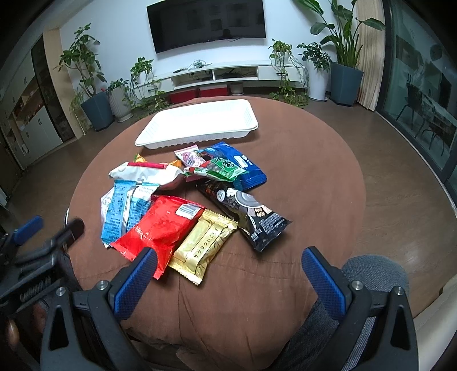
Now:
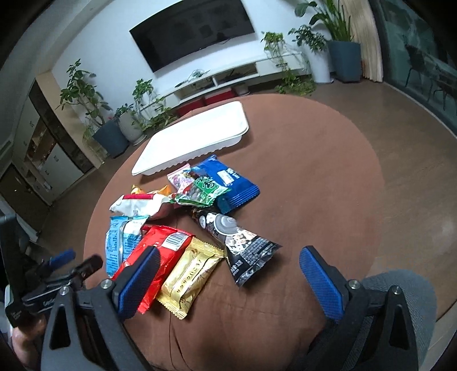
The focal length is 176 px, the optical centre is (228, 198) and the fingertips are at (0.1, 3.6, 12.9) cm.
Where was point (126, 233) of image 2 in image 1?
[136, 197]
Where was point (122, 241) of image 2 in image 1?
[130, 204]
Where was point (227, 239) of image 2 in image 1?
[249, 210]
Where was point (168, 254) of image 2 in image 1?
[183, 221]
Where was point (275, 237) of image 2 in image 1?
[284, 215]
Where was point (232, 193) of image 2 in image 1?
[245, 176]
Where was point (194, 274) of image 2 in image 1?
[211, 241]
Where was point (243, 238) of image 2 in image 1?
[262, 211]
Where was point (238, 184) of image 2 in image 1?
[251, 170]
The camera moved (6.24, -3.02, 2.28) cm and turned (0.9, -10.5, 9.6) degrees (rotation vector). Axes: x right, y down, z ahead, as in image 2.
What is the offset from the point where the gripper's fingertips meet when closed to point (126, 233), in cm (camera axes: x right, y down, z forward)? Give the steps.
Same point in image 1: (136, 197)
Lens distortion: too large to triangulate
Depth by eye ~ 21.9 cm
Right of the camera ~ -14.6 cm
Down from the camera ~ 5.1 cm
From the fingertips = (right, down, depth) - fingertips = (-14.6, 5.1, 21.9) - (0.1, 3.6, 12.9) = (-14.7, 1.5, 9.0) cm
Between the fingers? no
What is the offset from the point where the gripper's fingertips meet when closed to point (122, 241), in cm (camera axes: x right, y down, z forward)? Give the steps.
Same point in image 1: (130, 204)
Lens distortion: too large to triangulate
Depth by eye ~ 21.7 cm
Right of the camera ~ -15.4 cm
Down from the camera ~ 6.2 cm
From the fingertips = (right, down, depth) - fingertips = (-15.4, 6.2, 21.7) - (0.1, 3.6, 12.9) = (-15.5, 2.6, 8.8) cm
Between the fingers? no
